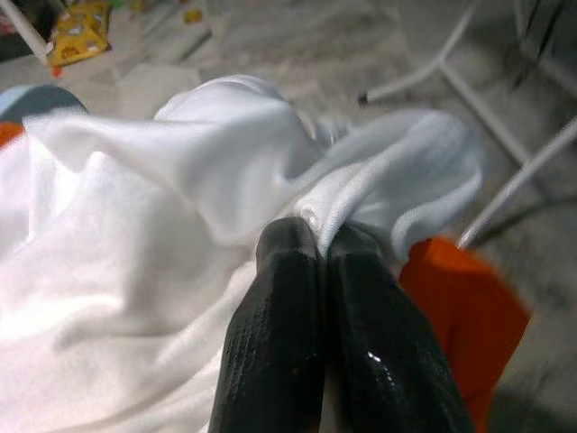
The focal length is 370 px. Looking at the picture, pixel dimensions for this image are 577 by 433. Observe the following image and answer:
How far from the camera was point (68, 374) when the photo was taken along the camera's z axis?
0.089 metres

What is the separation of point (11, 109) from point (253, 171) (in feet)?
0.860

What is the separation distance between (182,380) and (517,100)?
1160 mm

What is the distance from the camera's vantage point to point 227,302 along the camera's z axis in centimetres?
10.0

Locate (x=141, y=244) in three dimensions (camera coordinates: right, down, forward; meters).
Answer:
(-0.040, 0.008, 0.096)

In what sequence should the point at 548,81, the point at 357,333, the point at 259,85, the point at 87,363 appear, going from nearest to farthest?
the point at 357,333 → the point at 87,363 → the point at 259,85 → the point at 548,81

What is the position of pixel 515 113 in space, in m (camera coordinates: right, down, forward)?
(0.609, -0.275, 0.960)

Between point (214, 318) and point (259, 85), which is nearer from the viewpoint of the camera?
point (214, 318)

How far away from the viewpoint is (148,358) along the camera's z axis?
0.302 ft

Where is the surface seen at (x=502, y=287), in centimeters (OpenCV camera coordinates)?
(11.0, 3.7, 18.4)

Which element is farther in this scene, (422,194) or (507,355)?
(507,355)

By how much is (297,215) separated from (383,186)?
0.94 inches

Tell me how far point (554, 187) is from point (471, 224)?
0.258 m

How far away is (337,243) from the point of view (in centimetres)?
7.9

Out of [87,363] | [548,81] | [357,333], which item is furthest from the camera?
[548,81]

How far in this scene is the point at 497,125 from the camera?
884 mm

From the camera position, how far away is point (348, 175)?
0.301 feet

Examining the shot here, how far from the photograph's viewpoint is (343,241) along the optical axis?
7.9 cm

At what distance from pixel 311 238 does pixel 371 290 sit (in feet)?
0.070

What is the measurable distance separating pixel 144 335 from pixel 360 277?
0.063 meters

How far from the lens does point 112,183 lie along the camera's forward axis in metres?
0.099

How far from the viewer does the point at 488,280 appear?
183mm

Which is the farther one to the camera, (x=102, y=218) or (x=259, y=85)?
(x=259, y=85)
